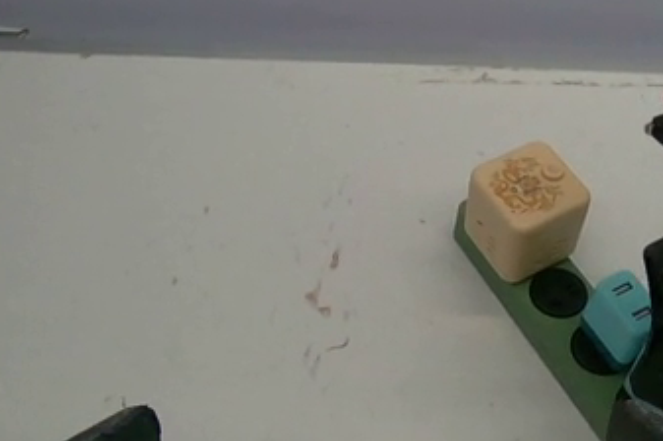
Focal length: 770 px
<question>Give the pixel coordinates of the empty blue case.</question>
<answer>no empty blue case visible</answer>
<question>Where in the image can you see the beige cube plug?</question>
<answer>(528, 207)</answer>
